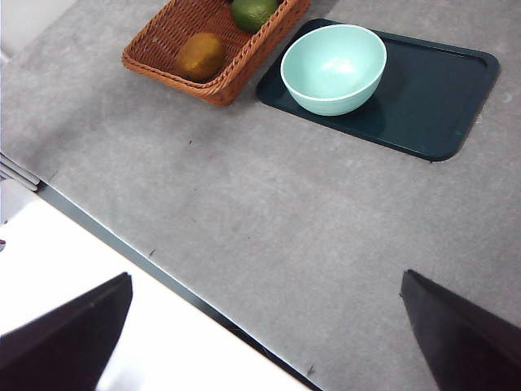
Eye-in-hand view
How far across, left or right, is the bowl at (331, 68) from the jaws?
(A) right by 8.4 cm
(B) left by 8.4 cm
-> A
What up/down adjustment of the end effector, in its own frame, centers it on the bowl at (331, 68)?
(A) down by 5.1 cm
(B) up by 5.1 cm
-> B
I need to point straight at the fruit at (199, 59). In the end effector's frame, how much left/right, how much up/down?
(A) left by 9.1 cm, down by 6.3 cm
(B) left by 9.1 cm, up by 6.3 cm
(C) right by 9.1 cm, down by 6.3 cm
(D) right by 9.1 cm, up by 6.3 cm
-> B
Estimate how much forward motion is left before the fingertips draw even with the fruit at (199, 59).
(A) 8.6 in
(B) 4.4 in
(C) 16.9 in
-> C
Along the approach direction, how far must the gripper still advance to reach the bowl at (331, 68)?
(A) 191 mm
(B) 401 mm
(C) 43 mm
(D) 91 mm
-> B
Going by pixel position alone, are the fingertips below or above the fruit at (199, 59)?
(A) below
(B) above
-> A
